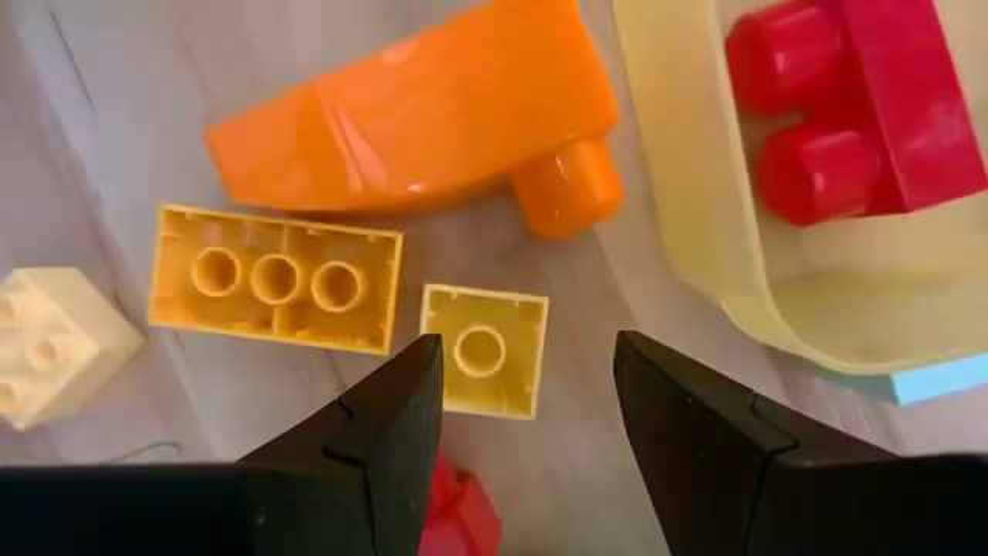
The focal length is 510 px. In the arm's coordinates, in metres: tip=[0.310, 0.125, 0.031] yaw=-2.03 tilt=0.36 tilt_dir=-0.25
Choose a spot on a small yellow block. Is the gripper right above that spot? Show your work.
Small yellow block: at (482, 351)
Where the gripper would land: (538, 345)
Offset right in the picture ≈ -0.016 m
Offset up in the picture ≈ -0.002 m
Picture right, in the arm's axes = (cos(yaw), sin(yaw)) = (cos(-2.03), sin(-2.03)) = (-0.443, -0.896)
Picture up, in the arm's axes = (-sin(yaw), cos(yaw)) = (0.896, -0.443)
Move = offset right × picture right + offset up × picture up = -0.016 × (-0.443, -0.896) + (-0.002) × (0.896, -0.443) = (0.005, 0.015) m
Goal = tip + move = (0.310, 0.125) + (0.005, 0.015) = (0.315, 0.140) m
Distance to move = √(0.005² + 0.015²) = 0.016 m
Lined up (within 0.02 m)? 0.016 < 0.02, so yes
